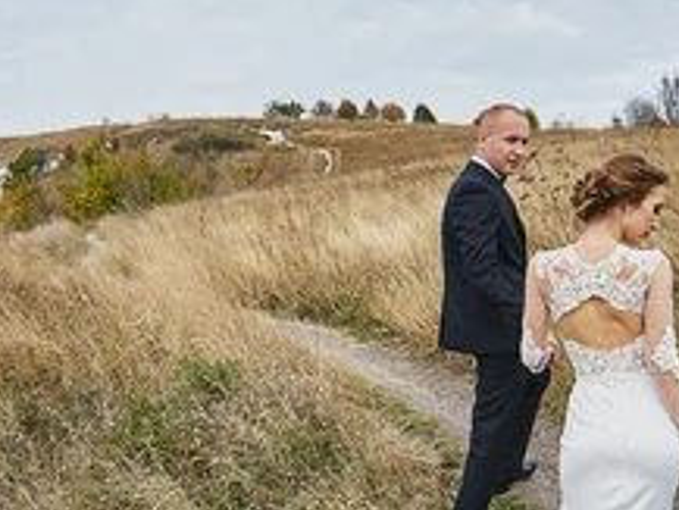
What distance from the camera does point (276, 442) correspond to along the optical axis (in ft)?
16.5

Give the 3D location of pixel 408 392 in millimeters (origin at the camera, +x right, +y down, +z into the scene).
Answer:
(611, 1325, 6745)

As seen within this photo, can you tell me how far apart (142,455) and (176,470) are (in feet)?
1.20

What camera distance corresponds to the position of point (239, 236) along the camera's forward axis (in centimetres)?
1309

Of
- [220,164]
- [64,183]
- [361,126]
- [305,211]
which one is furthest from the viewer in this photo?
[361,126]

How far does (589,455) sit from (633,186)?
104 centimetres

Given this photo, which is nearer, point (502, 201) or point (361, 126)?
point (502, 201)

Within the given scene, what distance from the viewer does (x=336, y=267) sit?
1087cm

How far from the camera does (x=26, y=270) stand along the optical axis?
12.1 metres

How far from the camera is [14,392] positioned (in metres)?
6.65

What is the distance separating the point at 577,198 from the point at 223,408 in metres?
3.39

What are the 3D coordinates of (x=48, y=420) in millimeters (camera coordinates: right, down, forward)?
(-2614, 1485, 6076)

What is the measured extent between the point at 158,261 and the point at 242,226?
235 centimetres

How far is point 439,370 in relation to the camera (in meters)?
7.40

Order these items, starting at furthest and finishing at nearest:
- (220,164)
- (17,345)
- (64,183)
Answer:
1. (220,164)
2. (64,183)
3. (17,345)

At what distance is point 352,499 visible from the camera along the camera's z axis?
423cm

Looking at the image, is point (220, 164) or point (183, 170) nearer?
point (183, 170)

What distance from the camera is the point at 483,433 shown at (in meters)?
3.84

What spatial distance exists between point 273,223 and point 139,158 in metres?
14.4

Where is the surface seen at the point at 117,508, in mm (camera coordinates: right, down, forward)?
(-1544, 1750, 4651)

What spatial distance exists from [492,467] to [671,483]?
114 centimetres

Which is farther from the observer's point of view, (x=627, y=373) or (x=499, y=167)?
(x=499, y=167)

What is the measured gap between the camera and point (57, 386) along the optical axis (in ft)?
21.9
